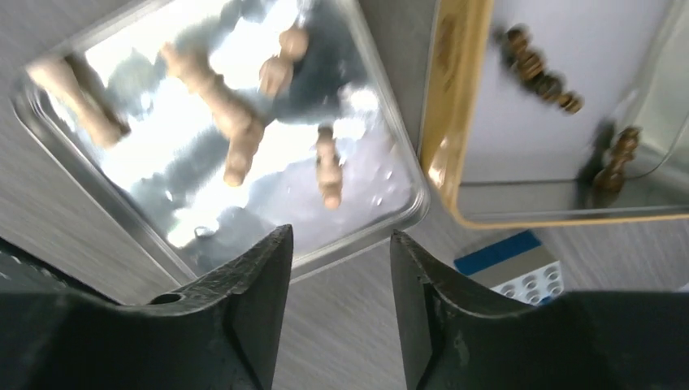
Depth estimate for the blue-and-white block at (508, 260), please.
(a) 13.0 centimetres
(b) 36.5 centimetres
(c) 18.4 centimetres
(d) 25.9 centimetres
d
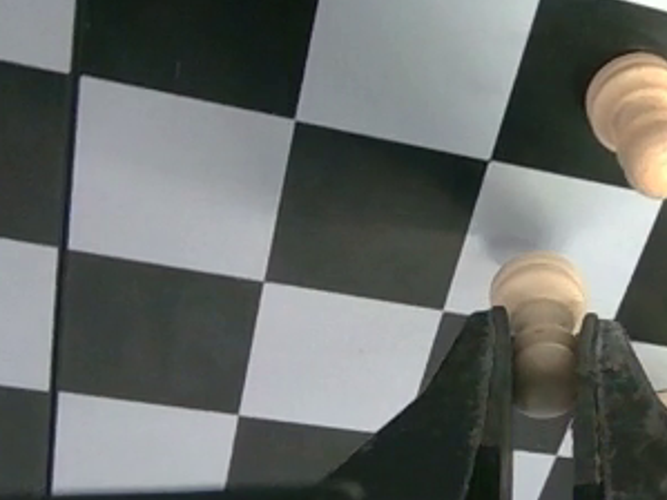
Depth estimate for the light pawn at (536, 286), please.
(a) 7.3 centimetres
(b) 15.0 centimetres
b
